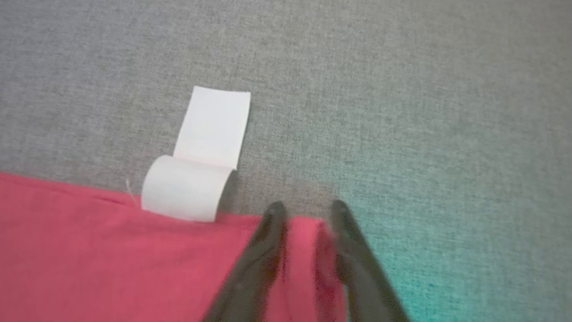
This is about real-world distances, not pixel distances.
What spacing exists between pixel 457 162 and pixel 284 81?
83 mm

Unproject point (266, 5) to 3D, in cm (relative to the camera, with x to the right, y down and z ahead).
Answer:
(-0.9, -7.7, 13.5)

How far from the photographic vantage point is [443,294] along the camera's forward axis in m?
0.088

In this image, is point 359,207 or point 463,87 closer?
point 359,207

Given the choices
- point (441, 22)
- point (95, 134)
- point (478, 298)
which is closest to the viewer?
point (478, 298)

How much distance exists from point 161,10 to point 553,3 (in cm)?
22.8

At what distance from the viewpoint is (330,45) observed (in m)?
0.126

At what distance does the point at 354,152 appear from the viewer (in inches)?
4.19

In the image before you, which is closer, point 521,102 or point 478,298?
point 478,298

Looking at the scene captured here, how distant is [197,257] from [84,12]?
0.133 meters

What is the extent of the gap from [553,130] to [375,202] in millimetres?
99

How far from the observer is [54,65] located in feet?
0.400

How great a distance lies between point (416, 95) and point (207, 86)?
94 millimetres

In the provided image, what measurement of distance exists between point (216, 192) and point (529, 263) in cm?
12.8

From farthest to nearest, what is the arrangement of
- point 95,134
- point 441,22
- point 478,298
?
point 441,22 → point 95,134 → point 478,298

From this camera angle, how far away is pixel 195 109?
0.365ft

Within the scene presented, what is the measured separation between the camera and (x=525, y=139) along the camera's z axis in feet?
0.361

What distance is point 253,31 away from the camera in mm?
128

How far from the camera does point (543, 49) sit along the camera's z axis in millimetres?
132

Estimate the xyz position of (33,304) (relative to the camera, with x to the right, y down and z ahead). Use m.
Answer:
(-0.086, 0.048, 0.083)

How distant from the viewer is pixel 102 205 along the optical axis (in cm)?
9.5

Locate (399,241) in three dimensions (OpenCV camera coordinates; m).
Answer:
(0.044, 0.031, 0.094)

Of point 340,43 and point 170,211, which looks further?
point 340,43
